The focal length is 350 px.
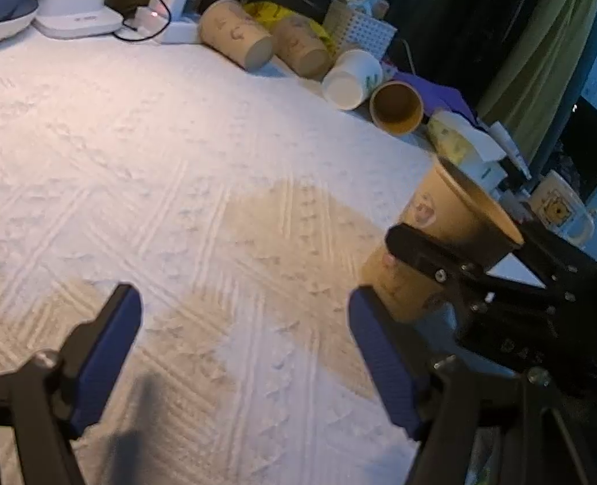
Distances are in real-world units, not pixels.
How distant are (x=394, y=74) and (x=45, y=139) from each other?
1.906ft

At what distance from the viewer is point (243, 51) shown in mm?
357

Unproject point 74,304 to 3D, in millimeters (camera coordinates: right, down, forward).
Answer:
(-91, 28, 123)

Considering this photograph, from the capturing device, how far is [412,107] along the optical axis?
16.71 inches

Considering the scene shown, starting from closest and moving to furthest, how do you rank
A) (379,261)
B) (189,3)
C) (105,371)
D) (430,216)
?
(105,371), (430,216), (379,261), (189,3)

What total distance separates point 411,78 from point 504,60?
63.1cm

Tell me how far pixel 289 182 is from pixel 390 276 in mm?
108

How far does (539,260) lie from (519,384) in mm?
138

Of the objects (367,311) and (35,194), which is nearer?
(367,311)

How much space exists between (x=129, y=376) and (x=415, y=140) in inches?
18.20

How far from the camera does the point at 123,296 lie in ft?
0.323

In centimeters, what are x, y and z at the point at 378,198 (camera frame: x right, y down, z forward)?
(7.1, -3.7, 30.7)

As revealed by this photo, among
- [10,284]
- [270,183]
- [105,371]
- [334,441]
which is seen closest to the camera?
[105,371]

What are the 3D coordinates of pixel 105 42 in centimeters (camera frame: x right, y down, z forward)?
(-20.0, -21.1, 28.9)

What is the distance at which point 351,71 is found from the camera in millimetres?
389

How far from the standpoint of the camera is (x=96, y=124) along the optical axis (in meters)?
0.200

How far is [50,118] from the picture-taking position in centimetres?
18.0

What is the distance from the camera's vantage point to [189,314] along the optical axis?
15.0cm

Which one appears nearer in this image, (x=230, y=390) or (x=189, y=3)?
(x=230, y=390)

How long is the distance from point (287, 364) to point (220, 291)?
48 millimetres

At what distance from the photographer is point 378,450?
0.146 meters

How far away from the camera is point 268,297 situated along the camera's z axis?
179mm

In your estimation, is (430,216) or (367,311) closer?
(367,311)
